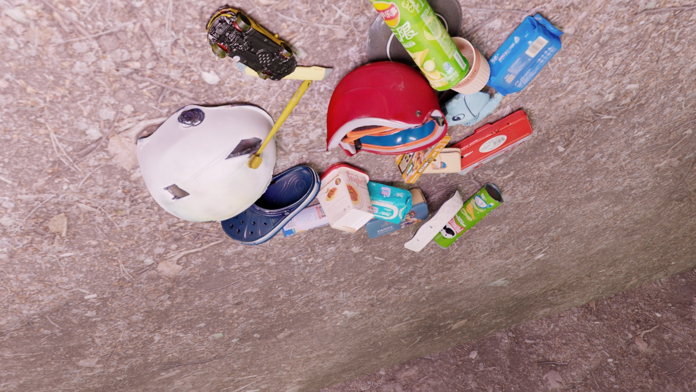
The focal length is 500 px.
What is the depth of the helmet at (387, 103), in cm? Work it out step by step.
Opposite edges: (326, 125), (447, 126)
Actual span ~ 22.0 cm
Span in pixels = sqrt((447 - 326)**2 + (126 - 125)**2) = 121 px
Depth = focal length * actual span / span in pixels = 500 * 22.0 / 121 = 90.9 cm
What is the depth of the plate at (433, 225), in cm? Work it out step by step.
Opposite edges: (461, 197), (409, 249)
Actual span ~ 19.5 cm
Span in pixels = sqrt((461 - 409)**2 + (249 - 197)**2) = 74 px
Depth = focal length * actual span / span in pixels = 500 * 19.5 / 74 = 131.8 cm
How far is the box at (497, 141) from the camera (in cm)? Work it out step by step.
Opposite edges: (460, 157), (529, 120)
Actual span ~ 18.8 cm
Span in pixels = sqrt((529 - 460)**2 + (157 - 120)**2) = 78 px
Depth = focal length * actual span / span in pixels = 500 * 18.8 / 78 = 120.5 cm
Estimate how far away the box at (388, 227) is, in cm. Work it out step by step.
Opposite edges: (365, 227), (427, 205)
Actual span ~ 17.2 cm
Span in pixels = sqrt((427 - 365)**2 + (227 - 205)**2) = 66 px
Depth = focal length * actual span / span in pixels = 500 * 17.2 / 66 = 130.3 cm
